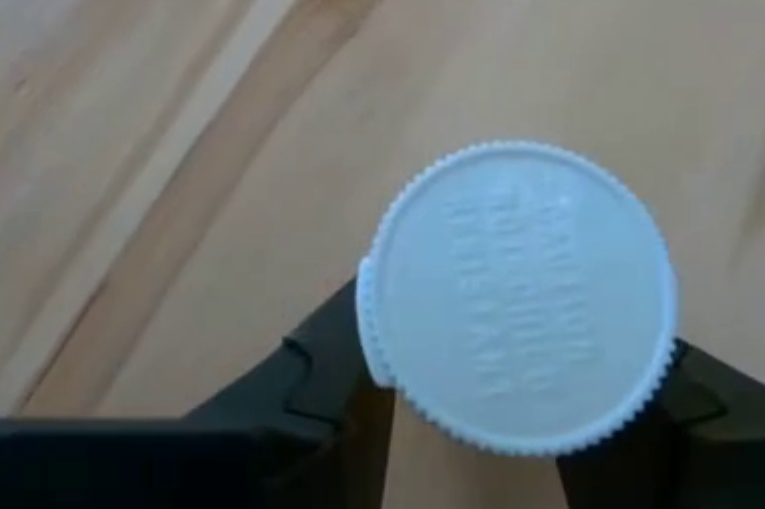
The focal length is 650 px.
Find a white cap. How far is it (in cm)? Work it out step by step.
Position in the image: (516, 274)
Edges: (395, 203), (651, 395)
Apparent size = √((651 − 395)² + (395 − 203)²) = 320 px
Physical size ≈ 2.8 cm
Depth = focal length × physical size ÷ apparent size = 650 × 2.8 ÷ 320 = 5.7 cm
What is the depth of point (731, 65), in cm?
14.3
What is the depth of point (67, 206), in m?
0.13
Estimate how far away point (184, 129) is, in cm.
13.2
